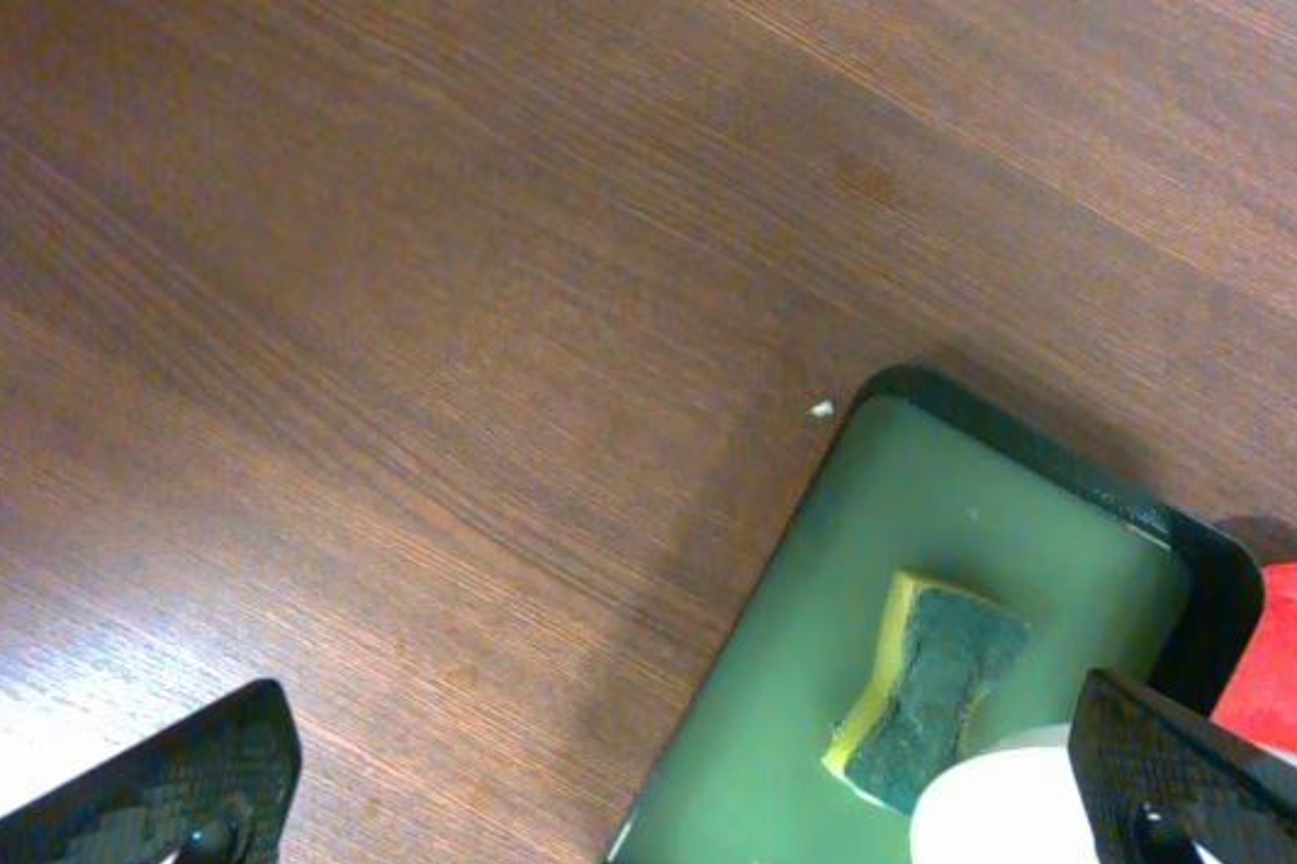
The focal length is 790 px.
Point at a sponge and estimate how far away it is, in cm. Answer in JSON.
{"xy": [950, 641], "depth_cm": 32.7}
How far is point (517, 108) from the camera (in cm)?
36.6
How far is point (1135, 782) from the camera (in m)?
0.083
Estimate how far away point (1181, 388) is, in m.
0.365
